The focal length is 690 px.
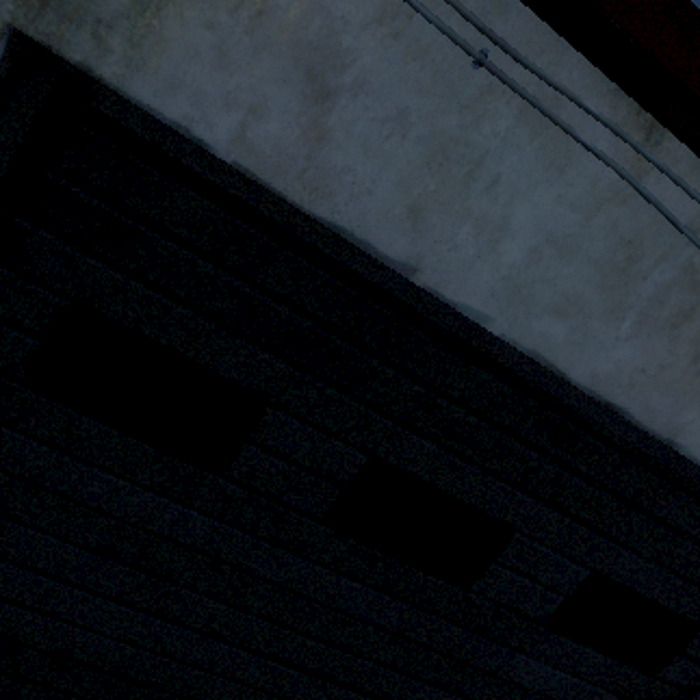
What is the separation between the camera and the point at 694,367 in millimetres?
2163

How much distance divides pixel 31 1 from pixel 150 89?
31 cm

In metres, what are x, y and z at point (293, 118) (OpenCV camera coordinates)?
(-0.13, -0.62, 1.87)

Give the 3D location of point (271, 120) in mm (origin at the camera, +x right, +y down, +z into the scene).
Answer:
(-189, -608, 1870)

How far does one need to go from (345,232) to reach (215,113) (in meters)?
0.45

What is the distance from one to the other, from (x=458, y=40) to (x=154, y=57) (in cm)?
76

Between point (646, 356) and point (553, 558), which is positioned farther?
point (553, 558)

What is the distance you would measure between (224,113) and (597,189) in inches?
41.2

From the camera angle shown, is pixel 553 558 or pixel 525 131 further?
pixel 553 558

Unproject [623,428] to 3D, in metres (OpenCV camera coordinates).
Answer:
(1.00, 0.28, 2.40)

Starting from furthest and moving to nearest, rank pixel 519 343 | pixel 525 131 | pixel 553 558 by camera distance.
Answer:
pixel 553 558, pixel 519 343, pixel 525 131

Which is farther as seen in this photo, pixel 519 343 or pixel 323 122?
pixel 519 343

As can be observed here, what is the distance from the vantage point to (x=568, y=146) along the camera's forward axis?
187 cm

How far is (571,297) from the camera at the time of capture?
2065mm

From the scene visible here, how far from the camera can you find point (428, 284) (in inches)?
81.1

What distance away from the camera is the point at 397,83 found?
1.82 metres

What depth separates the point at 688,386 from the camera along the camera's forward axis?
86.5 inches

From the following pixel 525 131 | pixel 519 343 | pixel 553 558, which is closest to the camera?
pixel 525 131

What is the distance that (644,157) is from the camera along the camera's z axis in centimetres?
186

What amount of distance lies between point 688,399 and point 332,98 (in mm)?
1509

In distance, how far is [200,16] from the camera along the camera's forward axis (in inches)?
69.6

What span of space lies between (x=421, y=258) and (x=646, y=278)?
0.71 m

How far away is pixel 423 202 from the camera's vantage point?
6.40ft
